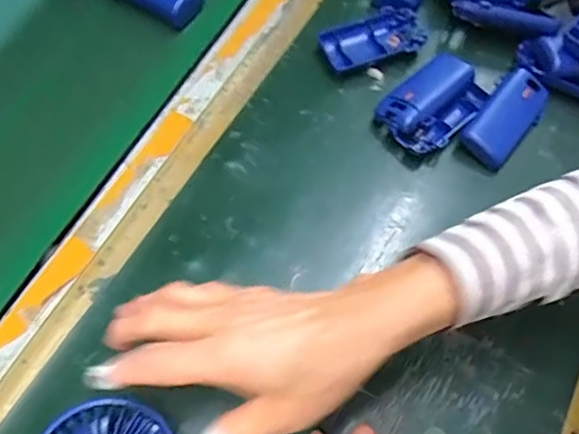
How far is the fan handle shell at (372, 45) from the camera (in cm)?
46.1
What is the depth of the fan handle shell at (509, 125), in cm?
43.4
